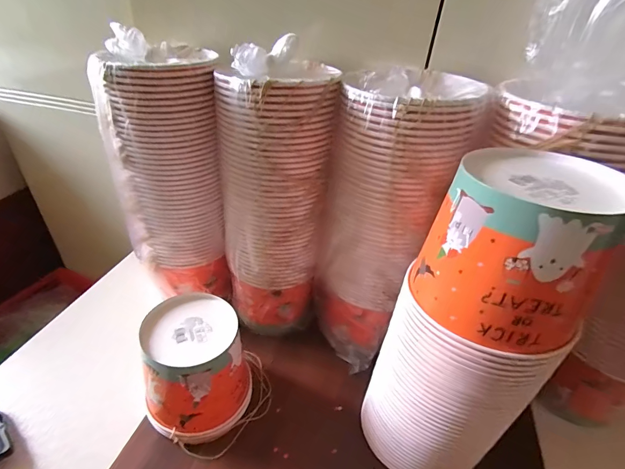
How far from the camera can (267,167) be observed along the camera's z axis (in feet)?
1.556

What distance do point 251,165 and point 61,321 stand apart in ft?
1.699

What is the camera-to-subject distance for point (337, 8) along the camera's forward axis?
2.760 feet

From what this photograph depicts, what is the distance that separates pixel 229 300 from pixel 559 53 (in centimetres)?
59.1

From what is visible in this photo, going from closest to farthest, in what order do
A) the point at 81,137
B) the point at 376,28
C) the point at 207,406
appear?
the point at 207,406
the point at 376,28
the point at 81,137

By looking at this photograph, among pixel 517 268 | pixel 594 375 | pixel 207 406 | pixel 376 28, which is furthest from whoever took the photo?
pixel 376 28

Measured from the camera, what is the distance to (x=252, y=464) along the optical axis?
47.0 cm

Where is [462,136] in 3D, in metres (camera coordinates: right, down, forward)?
(0.159, -0.105, 0.411)

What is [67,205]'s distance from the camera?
4.257 ft

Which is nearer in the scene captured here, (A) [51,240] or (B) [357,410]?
(B) [357,410]

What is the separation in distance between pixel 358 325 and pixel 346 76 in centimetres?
37.7

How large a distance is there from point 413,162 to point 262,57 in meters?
0.235

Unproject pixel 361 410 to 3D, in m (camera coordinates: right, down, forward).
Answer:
(0.075, 0.273, 0.543)

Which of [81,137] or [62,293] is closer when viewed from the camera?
[62,293]

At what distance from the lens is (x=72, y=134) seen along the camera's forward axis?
3.784 ft

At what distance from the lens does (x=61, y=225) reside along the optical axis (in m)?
1.274

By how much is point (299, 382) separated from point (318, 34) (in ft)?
2.420

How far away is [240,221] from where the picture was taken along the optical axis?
0.523m

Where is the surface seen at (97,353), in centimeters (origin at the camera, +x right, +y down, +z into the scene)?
(-40.3, 22.2, 61.1)

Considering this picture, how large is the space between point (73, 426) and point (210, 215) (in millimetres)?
385

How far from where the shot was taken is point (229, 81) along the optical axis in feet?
1.413

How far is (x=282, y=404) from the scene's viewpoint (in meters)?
0.549
